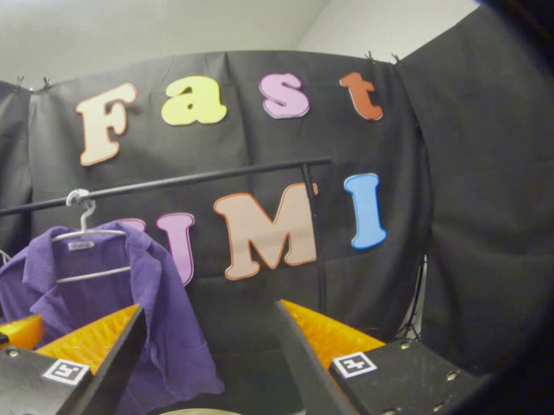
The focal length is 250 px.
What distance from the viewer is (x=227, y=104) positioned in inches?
32.81

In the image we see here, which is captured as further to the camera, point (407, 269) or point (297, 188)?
point (407, 269)

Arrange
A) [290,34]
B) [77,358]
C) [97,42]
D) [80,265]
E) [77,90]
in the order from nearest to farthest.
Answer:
[77,358] → [80,265] → [77,90] → [97,42] → [290,34]

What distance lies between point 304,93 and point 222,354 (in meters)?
1.166

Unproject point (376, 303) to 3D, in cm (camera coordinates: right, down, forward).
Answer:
(43.4, 42.4, 88.5)

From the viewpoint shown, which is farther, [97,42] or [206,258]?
[97,42]

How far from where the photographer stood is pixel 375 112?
0.972 meters

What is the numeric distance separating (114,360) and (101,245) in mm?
441

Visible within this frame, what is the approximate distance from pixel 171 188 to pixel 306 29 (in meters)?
1.779

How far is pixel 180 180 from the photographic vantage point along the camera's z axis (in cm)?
43.1

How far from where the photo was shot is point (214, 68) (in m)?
0.855

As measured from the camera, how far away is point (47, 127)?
638 millimetres

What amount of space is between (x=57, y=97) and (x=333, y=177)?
4.099ft

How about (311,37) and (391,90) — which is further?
(311,37)

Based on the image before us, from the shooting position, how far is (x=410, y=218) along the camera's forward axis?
3.080 ft

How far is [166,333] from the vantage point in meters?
0.451

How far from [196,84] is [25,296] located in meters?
0.955

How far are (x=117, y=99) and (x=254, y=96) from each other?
1.796 feet

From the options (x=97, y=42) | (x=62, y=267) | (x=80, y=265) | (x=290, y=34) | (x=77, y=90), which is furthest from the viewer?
(x=290, y=34)

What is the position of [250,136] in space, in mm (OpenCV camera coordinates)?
(-83, -280, 833)

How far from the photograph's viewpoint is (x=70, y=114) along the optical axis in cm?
68.3

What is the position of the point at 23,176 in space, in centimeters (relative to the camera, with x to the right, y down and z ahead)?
(-89.0, -13.4, 53.1)

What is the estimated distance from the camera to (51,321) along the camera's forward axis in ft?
0.710
